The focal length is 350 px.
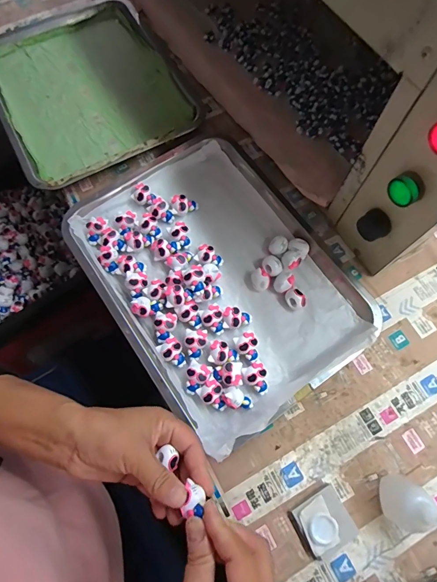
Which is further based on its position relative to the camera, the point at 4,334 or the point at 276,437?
the point at 4,334

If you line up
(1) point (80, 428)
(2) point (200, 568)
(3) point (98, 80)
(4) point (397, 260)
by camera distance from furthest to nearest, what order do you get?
(3) point (98, 80) → (4) point (397, 260) → (1) point (80, 428) → (2) point (200, 568)

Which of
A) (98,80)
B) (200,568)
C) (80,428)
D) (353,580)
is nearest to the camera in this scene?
(200,568)

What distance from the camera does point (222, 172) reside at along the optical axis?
1.574 ft

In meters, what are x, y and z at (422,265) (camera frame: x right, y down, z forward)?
(0.258, -0.032, 0.447)

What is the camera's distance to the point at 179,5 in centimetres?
57.8

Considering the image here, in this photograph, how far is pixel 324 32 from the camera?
0.53 meters

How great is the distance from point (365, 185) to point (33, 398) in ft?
1.26

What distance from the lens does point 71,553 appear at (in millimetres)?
364

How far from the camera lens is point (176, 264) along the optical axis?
1.385ft

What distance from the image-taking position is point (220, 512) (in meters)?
0.27

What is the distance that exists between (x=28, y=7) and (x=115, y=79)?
10.16 inches

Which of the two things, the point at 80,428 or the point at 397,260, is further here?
the point at 397,260

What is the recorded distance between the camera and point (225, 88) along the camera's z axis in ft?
1.73

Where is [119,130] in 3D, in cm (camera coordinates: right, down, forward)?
(-14.3, -23.1, 50.8)

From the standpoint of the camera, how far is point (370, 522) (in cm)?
36.3

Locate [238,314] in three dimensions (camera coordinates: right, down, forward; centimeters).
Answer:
(2.3, 2.7, 40.1)

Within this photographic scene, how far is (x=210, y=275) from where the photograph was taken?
16.30 inches

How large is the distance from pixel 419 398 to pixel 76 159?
0.54 metres

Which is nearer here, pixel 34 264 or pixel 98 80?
pixel 98 80

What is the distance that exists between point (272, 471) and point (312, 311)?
0.595ft

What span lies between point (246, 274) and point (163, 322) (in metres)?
0.12

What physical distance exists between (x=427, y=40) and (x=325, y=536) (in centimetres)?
42.6
